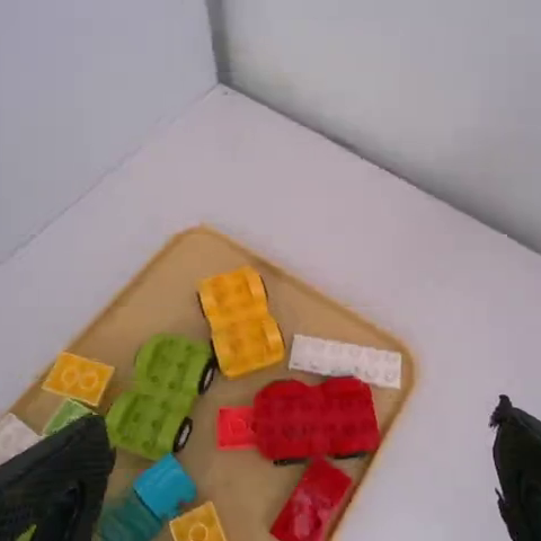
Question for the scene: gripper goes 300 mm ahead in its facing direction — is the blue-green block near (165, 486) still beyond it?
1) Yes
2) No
2
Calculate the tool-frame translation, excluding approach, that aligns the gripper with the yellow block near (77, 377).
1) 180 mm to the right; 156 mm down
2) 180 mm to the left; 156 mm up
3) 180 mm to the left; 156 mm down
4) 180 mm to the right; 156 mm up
3
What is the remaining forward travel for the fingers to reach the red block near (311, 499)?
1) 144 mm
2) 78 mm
1
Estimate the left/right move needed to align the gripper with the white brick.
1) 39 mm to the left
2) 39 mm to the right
2
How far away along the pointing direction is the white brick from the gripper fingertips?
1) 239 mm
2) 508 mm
1
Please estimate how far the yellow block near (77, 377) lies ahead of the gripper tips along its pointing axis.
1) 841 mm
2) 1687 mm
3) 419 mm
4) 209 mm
4
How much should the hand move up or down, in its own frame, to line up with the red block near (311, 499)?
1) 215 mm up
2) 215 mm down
2
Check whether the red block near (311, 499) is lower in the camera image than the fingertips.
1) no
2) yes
2
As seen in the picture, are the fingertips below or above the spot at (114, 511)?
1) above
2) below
1
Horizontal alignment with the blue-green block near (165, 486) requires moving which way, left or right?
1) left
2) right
1
